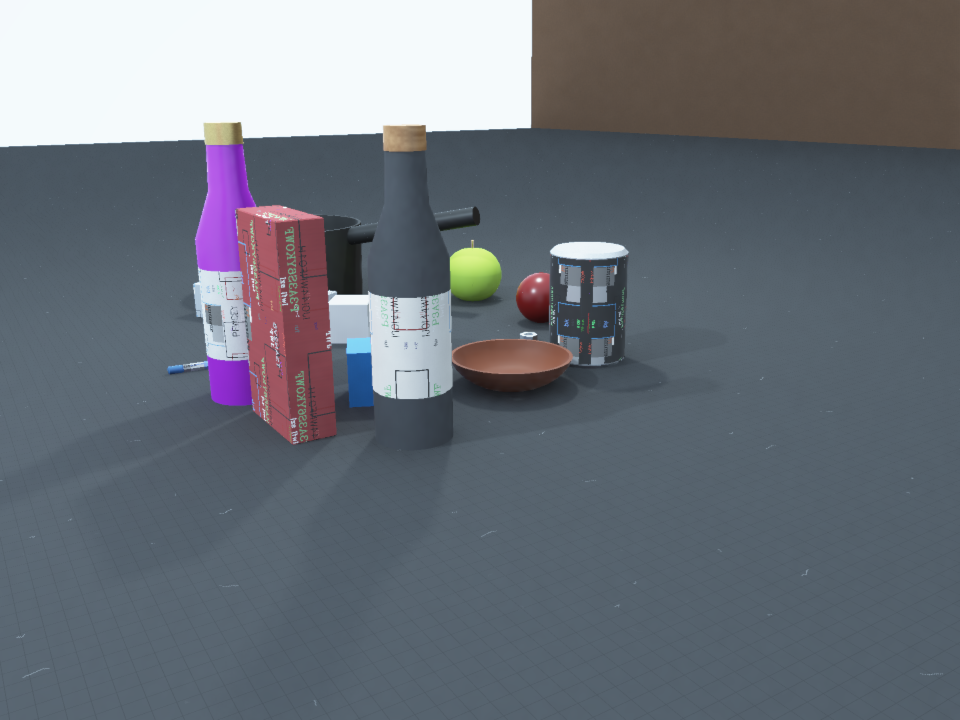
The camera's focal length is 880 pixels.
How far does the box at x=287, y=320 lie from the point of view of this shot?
63.7 cm
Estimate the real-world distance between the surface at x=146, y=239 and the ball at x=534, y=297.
93.3 cm
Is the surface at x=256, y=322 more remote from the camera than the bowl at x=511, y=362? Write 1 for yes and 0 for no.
0
